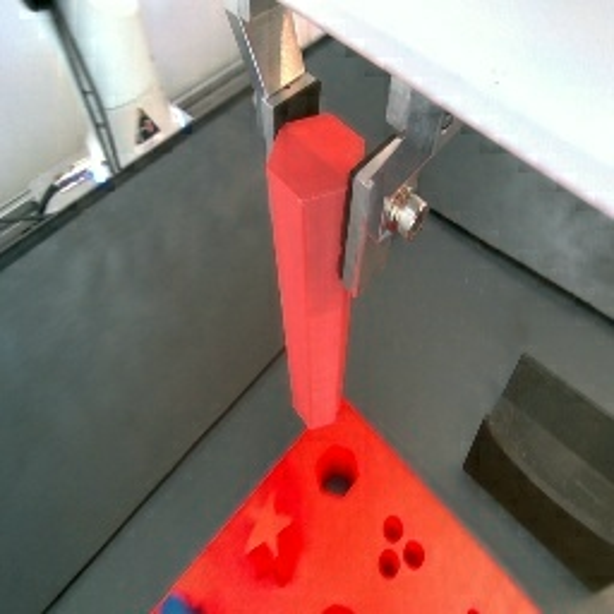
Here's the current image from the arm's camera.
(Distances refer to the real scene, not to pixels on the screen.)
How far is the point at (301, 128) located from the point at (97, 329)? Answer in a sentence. Measured in 3D, the distance from the point at (301, 128) to the point at (97, 329) is 30.2 centimetres.
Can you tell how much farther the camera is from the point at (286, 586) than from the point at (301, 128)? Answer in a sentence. Relative to the camera, the point at (286, 586) is deeper than the point at (301, 128) by 14.8 centimetres.
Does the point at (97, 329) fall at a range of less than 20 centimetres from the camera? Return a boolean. false
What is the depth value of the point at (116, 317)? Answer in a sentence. The range from the camera to the point at (116, 317) is 36.6 centimetres.
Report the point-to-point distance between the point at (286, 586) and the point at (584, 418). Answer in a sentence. A straight line from the point at (286, 586) to the point at (584, 418) would be 29.7 centimetres long.
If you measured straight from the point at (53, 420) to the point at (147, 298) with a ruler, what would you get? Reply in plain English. Straight-line distance, the point at (53, 420) to the point at (147, 298): 11.7 centimetres.
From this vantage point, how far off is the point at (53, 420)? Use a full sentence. The distance between the camera and the point at (53, 420) comes out to 33.9 centimetres.
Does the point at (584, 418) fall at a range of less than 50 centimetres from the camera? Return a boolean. true
